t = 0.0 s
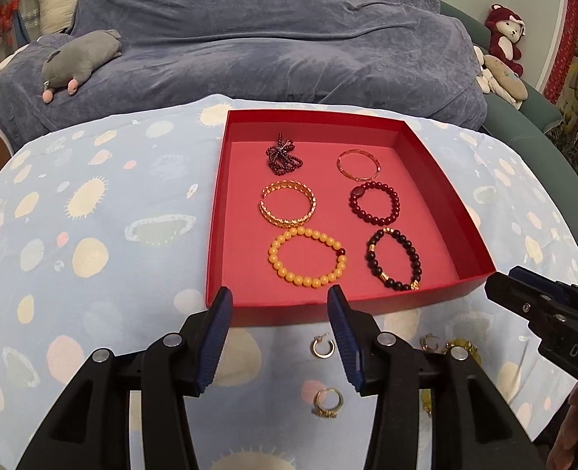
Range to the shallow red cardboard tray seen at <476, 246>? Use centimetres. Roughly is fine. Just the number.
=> 20
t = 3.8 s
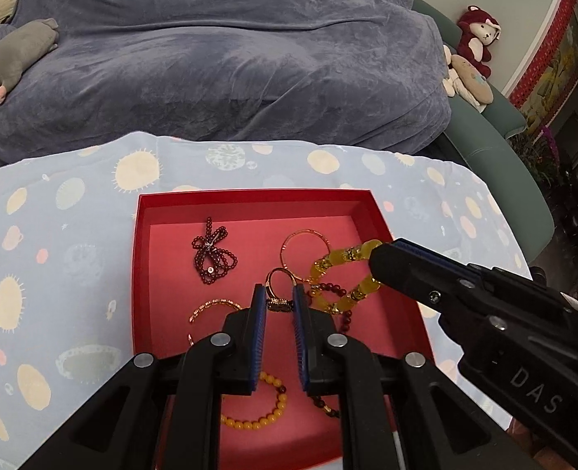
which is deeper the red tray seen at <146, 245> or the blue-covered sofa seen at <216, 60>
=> blue-covered sofa
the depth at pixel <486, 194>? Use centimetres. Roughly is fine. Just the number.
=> 49
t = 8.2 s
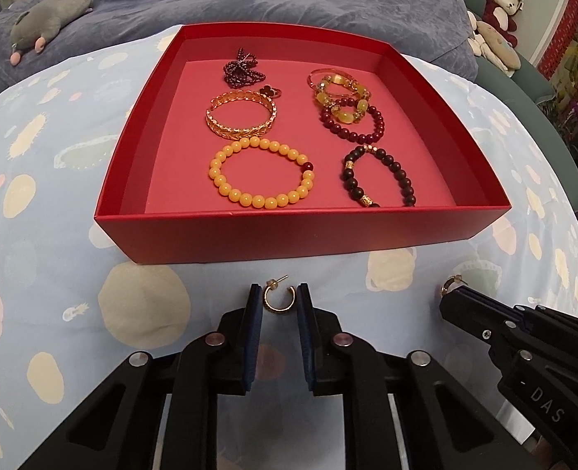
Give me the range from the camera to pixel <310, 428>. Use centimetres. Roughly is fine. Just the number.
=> 10
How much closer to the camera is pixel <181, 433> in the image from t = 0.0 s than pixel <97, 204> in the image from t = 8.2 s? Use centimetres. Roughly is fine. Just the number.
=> 4
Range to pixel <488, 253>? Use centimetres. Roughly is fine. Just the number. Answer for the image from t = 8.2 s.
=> 17
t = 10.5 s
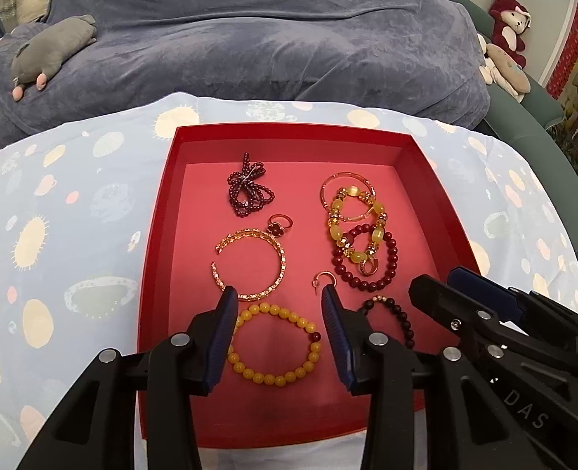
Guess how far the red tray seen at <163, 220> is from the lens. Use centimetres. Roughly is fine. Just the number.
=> 17
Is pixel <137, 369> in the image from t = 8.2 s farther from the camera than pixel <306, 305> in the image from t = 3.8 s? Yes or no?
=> No.
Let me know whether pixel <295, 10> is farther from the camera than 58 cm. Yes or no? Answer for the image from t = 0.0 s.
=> Yes.
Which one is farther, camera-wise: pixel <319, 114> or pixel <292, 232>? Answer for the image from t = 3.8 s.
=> pixel <319, 114>
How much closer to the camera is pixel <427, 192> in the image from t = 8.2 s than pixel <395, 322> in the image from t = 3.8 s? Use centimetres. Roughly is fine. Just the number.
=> 6
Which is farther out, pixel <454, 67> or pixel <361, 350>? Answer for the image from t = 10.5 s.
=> pixel <454, 67>
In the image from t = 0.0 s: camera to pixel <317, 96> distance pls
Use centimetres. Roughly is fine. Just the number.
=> 76
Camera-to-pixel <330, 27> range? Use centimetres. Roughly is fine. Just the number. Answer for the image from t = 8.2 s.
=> 60
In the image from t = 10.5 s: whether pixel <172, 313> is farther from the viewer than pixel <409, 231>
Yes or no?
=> No.
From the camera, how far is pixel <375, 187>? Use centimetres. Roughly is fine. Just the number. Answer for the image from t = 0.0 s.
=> 29
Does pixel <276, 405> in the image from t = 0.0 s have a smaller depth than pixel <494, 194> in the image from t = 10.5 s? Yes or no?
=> Yes.
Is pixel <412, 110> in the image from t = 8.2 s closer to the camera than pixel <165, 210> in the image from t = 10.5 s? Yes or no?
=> No.
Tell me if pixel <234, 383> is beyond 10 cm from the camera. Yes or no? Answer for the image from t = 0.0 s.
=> Yes.
